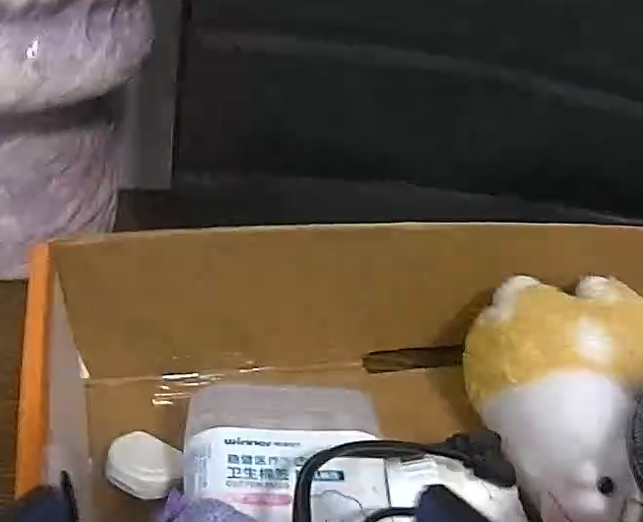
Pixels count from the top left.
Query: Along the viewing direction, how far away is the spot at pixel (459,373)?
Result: 0.322 metres
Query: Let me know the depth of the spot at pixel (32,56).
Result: 0.255 metres
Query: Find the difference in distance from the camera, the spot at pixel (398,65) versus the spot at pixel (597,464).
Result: 0.058 metres
